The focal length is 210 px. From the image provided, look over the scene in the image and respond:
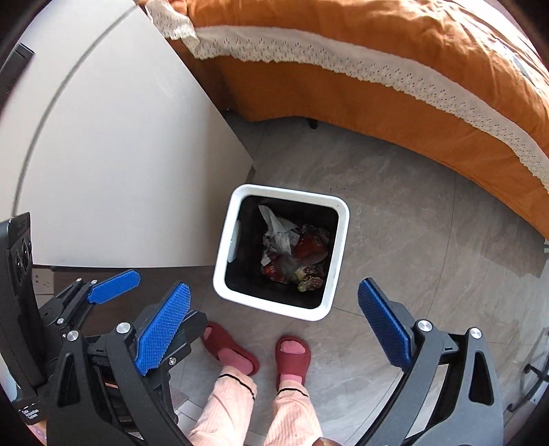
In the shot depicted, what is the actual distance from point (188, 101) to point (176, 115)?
0.04m

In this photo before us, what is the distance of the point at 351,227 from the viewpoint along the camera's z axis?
0.61 meters

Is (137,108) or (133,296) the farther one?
(133,296)

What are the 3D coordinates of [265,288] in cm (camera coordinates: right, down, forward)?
(-1.9, 15.6, 50.3)

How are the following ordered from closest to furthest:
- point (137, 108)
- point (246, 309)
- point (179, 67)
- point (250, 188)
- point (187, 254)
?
point (137, 108) < point (179, 67) < point (250, 188) < point (187, 254) < point (246, 309)

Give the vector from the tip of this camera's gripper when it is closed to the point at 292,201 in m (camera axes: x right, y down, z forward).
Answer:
(0.032, -0.079, 0.237)

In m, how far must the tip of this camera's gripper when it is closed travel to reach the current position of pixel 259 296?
0.26

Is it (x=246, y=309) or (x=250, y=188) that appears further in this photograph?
(x=246, y=309)

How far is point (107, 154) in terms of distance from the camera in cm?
18.9

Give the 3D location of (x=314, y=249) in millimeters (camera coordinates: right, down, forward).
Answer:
(103, 60, 526)

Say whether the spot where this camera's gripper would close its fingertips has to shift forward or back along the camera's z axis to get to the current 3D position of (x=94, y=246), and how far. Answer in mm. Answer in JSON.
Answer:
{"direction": "forward", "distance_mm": 76}

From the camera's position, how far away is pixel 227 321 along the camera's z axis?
65.3 cm

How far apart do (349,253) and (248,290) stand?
1.120 feet

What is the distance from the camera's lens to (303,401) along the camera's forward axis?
41.3 cm

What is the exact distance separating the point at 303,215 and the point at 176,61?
1.323 feet

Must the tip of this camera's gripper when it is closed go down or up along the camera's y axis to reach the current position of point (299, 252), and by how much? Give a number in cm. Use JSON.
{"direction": "down", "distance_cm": 3.2}

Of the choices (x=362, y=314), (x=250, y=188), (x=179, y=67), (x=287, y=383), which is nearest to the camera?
(x=179, y=67)

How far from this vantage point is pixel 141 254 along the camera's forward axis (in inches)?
11.96

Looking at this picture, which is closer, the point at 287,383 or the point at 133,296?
the point at 287,383

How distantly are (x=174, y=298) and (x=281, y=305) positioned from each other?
269 millimetres

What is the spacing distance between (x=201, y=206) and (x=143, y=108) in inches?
10.14

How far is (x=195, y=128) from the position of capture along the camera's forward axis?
13.09 inches

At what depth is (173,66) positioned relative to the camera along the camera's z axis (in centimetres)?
22.0

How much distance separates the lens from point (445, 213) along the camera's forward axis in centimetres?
53.9

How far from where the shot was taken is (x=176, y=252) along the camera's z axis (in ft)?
1.32

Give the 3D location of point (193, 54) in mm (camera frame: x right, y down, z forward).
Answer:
(-175, -372, 320)

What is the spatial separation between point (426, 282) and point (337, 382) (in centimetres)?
44.0
